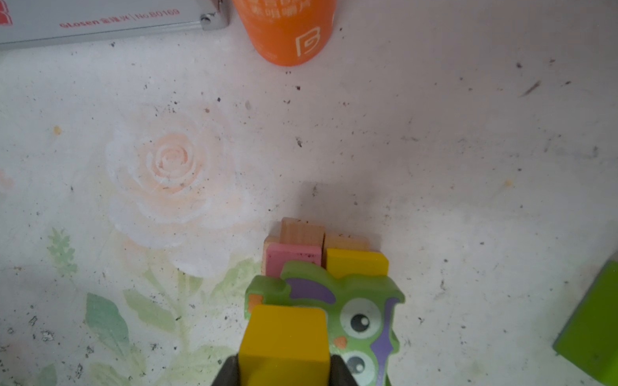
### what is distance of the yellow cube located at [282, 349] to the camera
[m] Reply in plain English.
From the viewpoint of this photo, the yellow cube located at [282, 349] is 0.085 m away.

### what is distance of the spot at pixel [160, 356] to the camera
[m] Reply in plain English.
From the viewpoint of this photo, the spot at pixel [160, 356] is 0.181 m away.

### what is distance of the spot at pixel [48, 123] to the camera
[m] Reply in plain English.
From the viewpoint of this photo, the spot at pixel [48, 123] is 0.174 m away.

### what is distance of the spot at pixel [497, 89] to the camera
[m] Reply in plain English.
From the viewpoint of this photo, the spot at pixel [497, 89] is 0.170 m away.

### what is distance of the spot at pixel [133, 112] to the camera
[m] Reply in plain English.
From the viewpoint of this photo, the spot at pixel [133, 112] is 0.173 m away.

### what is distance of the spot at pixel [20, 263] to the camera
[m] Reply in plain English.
From the viewpoint of this photo, the spot at pixel [20, 263] is 0.179 m away.

